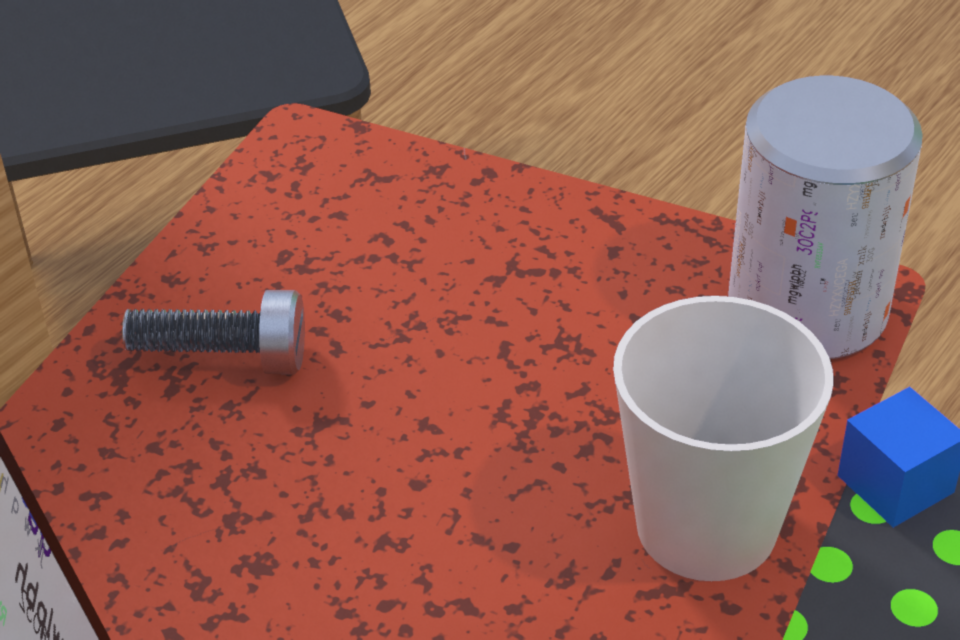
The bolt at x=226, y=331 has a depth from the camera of 77.6 cm.
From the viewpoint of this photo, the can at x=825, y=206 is 72.3 cm away.
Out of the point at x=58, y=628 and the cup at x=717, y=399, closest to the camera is the point at x=58, y=628.
